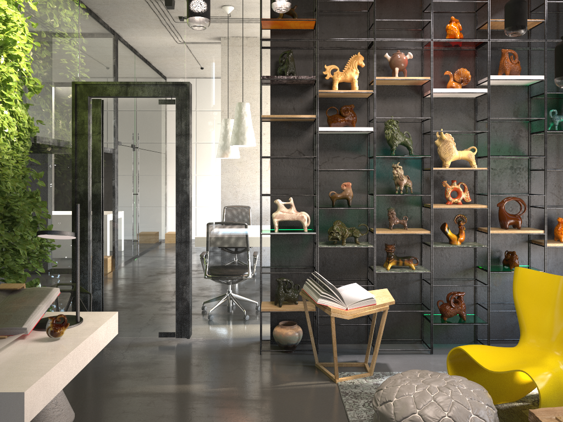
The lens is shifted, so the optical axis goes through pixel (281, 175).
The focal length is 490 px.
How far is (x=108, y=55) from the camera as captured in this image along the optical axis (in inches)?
178

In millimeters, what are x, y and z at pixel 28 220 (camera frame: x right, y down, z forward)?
(-2249, 395, 4330)

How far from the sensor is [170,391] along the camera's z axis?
11.5 feet

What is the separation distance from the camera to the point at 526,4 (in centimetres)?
284

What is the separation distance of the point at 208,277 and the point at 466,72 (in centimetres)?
301

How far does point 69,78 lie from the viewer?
178 inches

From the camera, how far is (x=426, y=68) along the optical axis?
14.8 ft

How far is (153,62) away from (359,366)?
3.24 metres

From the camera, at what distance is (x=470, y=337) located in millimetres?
4506

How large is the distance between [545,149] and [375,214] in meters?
1.59

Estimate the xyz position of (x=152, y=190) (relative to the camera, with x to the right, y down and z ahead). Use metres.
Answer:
(-1.21, 0.14, 4.56)

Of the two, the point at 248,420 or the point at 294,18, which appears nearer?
the point at 248,420

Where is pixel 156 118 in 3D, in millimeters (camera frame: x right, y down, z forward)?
(-1174, -533, 4563)

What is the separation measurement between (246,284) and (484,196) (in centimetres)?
235

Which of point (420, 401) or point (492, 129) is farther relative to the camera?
point (492, 129)

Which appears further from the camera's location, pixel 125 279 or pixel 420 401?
pixel 125 279

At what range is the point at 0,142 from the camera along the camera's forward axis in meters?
3.86

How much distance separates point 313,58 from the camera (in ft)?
14.7

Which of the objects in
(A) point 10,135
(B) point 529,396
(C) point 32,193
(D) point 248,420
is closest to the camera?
(D) point 248,420

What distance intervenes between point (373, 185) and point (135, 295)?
8.03 feet

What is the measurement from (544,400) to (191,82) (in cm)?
363

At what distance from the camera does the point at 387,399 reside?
8.87 ft

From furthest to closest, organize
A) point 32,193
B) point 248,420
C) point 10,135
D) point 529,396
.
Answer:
1. point 32,193
2. point 10,135
3. point 529,396
4. point 248,420
